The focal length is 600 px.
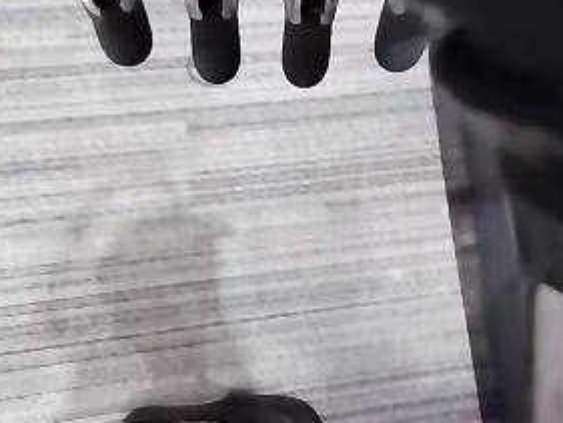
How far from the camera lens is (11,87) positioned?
0.591m

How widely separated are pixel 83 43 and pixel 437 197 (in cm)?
38.8

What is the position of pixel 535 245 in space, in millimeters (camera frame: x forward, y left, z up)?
(78, -33, -4)

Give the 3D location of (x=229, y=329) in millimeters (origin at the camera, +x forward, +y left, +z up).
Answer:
(576, 49, -112)

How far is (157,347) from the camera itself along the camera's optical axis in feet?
1.857

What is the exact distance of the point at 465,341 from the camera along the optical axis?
1.971 ft

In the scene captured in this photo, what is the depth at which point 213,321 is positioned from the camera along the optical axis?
1.889ft

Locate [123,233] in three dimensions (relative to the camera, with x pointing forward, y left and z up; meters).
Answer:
(0.580, 0.150, -0.021)

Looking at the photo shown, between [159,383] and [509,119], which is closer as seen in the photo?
[509,119]

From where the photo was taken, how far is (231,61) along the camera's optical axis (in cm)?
18.8

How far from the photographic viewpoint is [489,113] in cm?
7.1

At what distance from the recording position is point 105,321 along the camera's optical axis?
0.564 m

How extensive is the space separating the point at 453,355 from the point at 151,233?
318 millimetres

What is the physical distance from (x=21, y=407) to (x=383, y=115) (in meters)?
0.445

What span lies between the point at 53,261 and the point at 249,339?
19.7 centimetres

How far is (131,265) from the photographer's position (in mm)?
576

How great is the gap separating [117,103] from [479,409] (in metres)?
0.464

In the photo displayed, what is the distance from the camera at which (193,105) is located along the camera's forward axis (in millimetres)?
610

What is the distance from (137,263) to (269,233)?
5.10 inches

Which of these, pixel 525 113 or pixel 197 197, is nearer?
pixel 525 113
